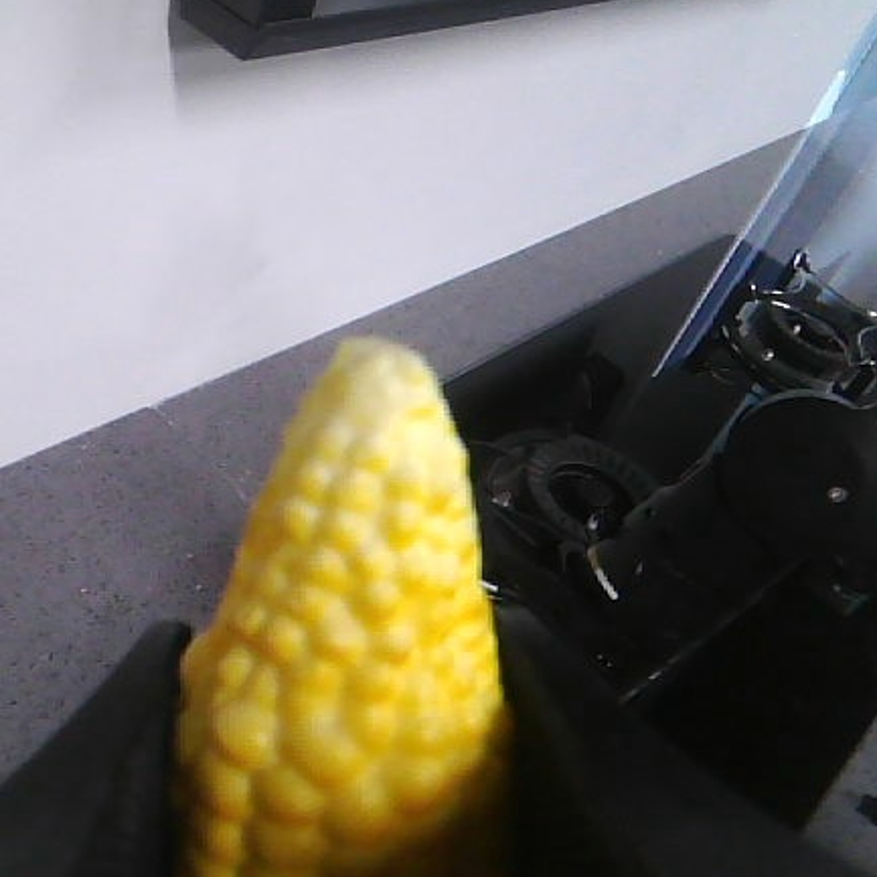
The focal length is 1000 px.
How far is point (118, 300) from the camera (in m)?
0.66
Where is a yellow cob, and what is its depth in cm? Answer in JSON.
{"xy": [345, 726], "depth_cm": 9.2}
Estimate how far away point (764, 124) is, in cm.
139.8
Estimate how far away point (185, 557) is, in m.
0.66
